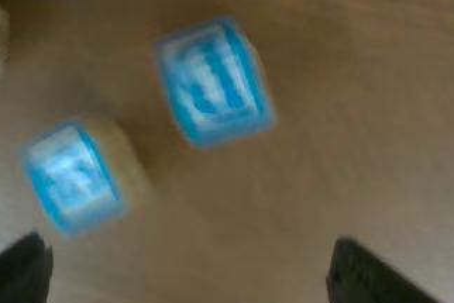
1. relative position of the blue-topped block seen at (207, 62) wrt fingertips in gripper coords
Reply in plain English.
The three-part move needed to put the fingertips on the blue-topped block seen at (207, 62) is 1cm to the right, 2cm up and 7cm forward.
